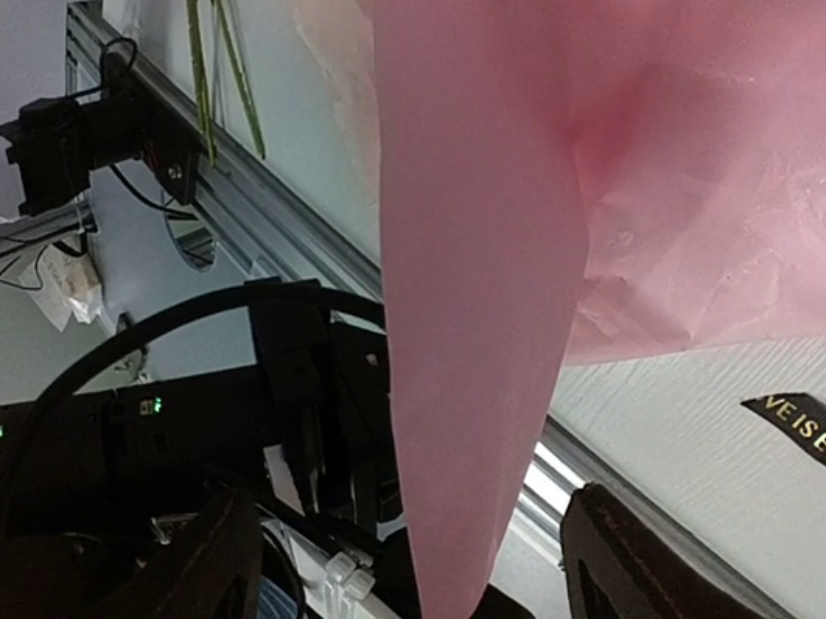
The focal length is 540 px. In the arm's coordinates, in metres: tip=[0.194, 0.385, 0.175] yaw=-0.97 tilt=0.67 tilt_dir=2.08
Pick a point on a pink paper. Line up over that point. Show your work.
Pink paper: at (661, 66)
Going straight down, the gripper lands at: (663, 235)
Offset right in the picture ≈ -0.010 m
Offset up in the picture ≈ 0.074 m
Picture right, in the arm's axes = (cos(yaw), sin(yaw)) = (cos(-0.97), sin(-0.97)) = (0.565, -0.825)
Picture up, in the arm's axes = (-sin(yaw), cos(yaw)) = (0.825, 0.565)
Move = offset right * picture right + offset up * picture up = -0.010 * (0.565, -0.825) + 0.074 * (0.825, 0.565) = (0.055, 0.050) m
Target = tip + move = (0.194, 0.385) + (0.055, 0.050) = (0.249, 0.435) m
Length of the move = sqrt(0.055^2 + 0.050^2) = 0.074 m
Lined up already (within 0.02 m)? 0.074 >= 0.02, so no
